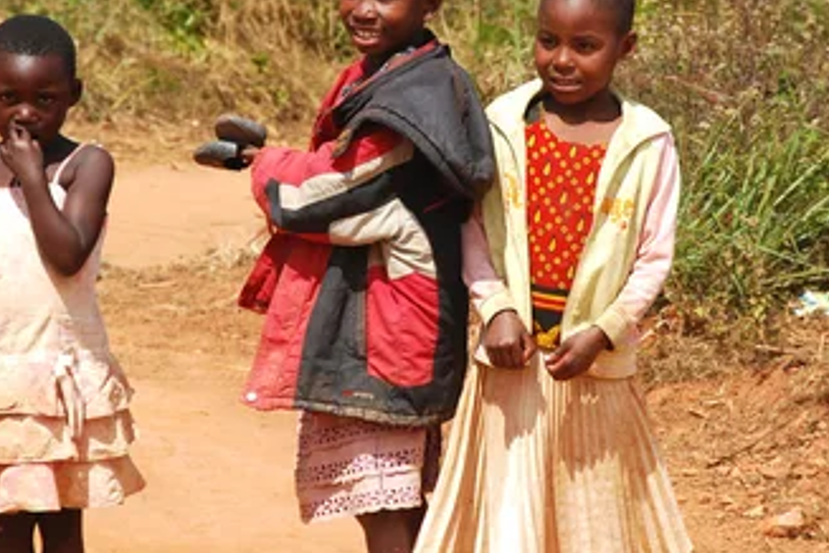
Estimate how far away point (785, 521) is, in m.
11.461
